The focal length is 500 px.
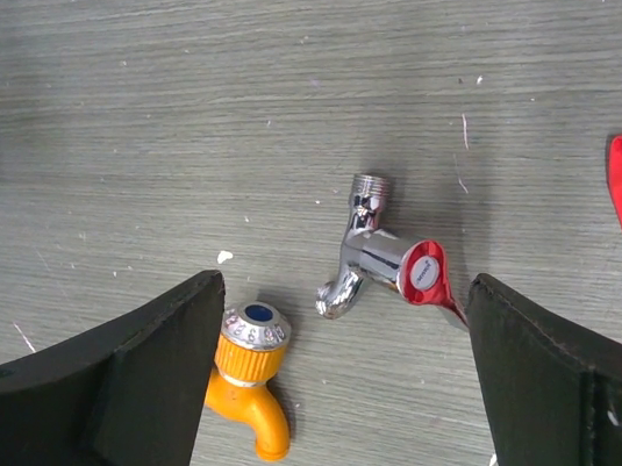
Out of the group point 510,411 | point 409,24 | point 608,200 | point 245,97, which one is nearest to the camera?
point 510,411

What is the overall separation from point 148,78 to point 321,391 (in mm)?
209

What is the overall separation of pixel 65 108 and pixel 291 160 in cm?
16.0

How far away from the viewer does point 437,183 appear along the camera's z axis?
0.247 metres

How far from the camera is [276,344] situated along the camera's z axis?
26.4 centimetres

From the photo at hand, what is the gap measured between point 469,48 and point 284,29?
0.098 meters

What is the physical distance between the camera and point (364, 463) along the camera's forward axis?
28.4 cm

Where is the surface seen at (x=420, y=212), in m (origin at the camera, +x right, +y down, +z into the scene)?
(0.056, -0.011, 0.253)

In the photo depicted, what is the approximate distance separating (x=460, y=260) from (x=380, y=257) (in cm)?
5.1

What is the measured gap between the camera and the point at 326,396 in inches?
11.34

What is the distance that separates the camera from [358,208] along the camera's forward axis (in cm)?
24.5

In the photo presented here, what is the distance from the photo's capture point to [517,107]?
22.8cm

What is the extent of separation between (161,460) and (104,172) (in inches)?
10.02

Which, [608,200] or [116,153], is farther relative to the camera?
[116,153]

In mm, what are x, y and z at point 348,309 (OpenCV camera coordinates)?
(20, 40, 265)

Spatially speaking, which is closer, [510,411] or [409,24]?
[510,411]

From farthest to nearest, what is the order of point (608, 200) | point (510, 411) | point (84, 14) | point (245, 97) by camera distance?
point (84, 14) → point (245, 97) → point (608, 200) → point (510, 411)

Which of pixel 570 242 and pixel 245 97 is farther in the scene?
pixel 245 97

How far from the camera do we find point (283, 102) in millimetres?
273

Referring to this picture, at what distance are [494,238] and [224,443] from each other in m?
0.207

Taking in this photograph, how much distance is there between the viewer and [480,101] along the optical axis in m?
0.234

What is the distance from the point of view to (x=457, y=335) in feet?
0.834

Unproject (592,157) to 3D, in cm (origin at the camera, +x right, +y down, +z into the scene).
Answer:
(12.9, -3.5, 21.9)
